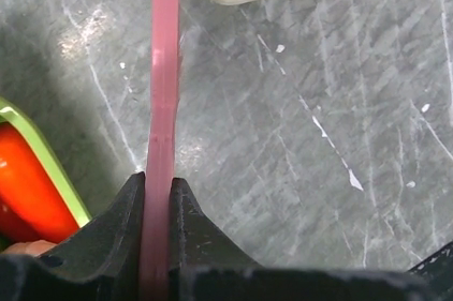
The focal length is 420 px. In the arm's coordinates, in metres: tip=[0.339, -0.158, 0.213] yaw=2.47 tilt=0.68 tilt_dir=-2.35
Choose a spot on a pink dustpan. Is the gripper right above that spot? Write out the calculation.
Pink dustpan: at (157, 184)
Spot straight below the gripper: (152, 108)
Offset right in the image ≈ -0.003 m
Offset up in the image ≈ 0.008 m, ignoring height (the point only appears below the landing spot because of the viewpoint)
Image right, in the arm's axes = (cos(yaw), sin(yaw)) = (cos(2.47), sin(2.47)) = (-0.783, 0.622)
Image up, in the arm's axes = (-sin(yaw), cos(yaw)) = (-0.622, -0.783)
Move = offset right × image right + offset up × image up = -0.003 × (-0.783, 0.622) + 0.008 × (-0.622, -0.783) = (-0.003, -0.008) m
Target = tip + move = (0.339, -0.158) + (-0.003, -0.008) = (0.336, -0.166) m
Length of the move = √((-0.003)² + (-0.008)²) = 0.009 m
Lined up (within 0.02 m)? 0.009 < 0.02, so yes
